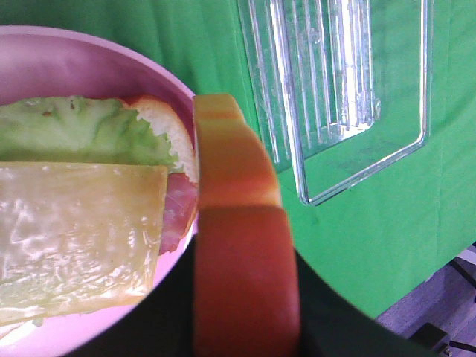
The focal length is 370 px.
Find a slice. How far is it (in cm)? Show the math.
Pixel: (82, 223)
Endpoints: (83, 163), (83, 312)
Apparent size = 312 - 163 = 149 px
Real size ≈ 8.2 cm
Distance = focal length * real size / apparent size = 370 * 8.2 / 149 = 20.4 cm
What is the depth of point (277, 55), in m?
0.21
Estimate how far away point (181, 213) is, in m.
0.21
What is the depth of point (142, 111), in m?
0.19
